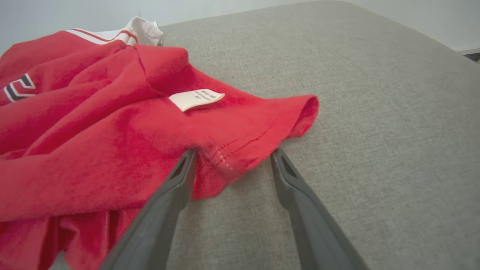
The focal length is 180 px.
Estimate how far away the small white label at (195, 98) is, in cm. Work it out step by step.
Physical span ≈ 3.1 cm
Endpoints: (174, 103), (218, 93)
Span in pixels = sqrt((218 - 174)^2 + (103 - 93)^2) = 45 px
Distance from the camera = focal length * physical span / span in pixels = 180 * 3.1 / 45 = 12.4 cm
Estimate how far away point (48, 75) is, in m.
0.16
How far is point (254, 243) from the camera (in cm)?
9.6
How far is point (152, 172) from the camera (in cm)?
11.1
